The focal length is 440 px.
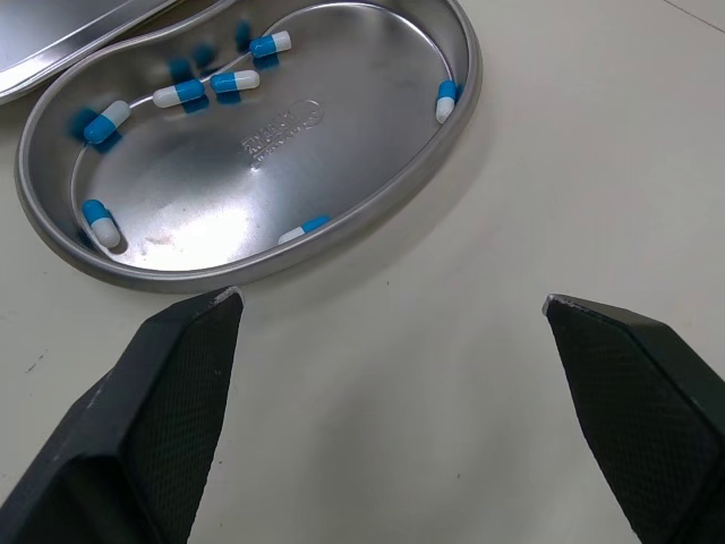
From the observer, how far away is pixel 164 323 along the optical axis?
72mm

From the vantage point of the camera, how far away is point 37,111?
15.0 cm

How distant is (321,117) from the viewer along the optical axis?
0.185m

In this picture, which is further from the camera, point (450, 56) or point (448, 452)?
point (450, 56)

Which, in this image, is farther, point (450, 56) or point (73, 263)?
point (450, 56)

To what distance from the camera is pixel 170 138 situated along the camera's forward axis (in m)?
0.176

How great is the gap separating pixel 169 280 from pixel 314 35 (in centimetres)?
13.6

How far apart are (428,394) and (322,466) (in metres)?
0.038

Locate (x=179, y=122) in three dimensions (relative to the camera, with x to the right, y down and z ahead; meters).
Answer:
(-0.076, -0.063, 0.179)

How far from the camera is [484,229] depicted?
16.6 centimetres

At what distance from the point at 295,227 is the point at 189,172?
0.163ft

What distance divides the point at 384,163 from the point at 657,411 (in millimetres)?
131

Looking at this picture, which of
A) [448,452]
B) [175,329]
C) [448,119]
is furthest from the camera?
[448,119]

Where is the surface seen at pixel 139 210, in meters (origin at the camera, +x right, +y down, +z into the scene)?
(-0.084, -0.025, 0.163)

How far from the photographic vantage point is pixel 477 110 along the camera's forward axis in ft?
0.606

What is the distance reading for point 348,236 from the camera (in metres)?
0.149

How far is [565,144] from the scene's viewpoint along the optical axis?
0.593ft

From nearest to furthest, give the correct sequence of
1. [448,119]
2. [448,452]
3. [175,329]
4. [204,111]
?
[175,329] → [448,452] → [448,119] → [204,111]

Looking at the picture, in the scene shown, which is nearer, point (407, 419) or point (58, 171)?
point (407, 419)

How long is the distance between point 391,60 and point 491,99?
0.157 ft

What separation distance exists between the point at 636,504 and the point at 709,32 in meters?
0.240

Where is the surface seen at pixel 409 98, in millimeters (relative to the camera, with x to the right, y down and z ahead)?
(20, -77, 188)

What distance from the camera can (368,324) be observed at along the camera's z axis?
151 millimetres
